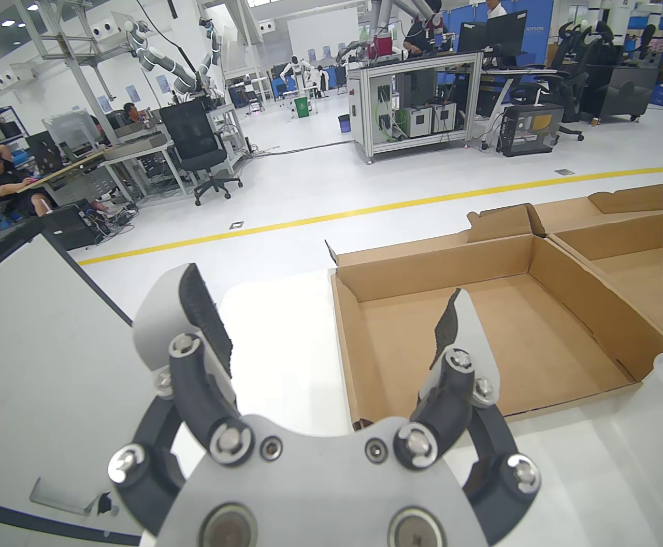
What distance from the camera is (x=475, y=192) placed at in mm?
2030

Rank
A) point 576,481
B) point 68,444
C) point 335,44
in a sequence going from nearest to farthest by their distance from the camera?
1. point 576,481
2. point 68,444
3. point 335,44

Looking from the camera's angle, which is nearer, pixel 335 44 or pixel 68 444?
pixel 68 444

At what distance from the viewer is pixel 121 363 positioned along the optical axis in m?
0.508

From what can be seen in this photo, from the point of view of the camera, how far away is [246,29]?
16.857ft

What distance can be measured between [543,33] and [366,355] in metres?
6.848

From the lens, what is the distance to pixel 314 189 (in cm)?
261.0

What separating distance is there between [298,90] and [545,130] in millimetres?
5413

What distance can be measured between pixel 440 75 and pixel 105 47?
4600 mm

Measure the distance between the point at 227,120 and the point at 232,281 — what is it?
3.130 m

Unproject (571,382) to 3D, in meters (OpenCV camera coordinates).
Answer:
(0.277, 0.117, 0.255)

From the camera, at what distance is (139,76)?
136.76 inches

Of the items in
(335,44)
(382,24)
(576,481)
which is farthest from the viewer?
(335,44)

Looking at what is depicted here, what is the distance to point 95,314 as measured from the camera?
0.471 meters

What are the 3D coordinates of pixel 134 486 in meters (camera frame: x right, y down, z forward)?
(-0.049, 0.054, 0.059)

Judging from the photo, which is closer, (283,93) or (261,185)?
(261,185)

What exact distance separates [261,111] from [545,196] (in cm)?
617.0

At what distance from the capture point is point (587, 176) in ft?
6.389

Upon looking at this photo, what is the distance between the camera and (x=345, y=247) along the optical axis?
177.3 cm

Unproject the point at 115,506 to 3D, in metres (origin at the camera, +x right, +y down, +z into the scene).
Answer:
(-0.374, 0.415, 0.397)

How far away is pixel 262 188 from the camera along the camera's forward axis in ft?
9.484

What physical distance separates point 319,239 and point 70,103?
464.2cm

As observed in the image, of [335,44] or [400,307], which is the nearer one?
[400,307]
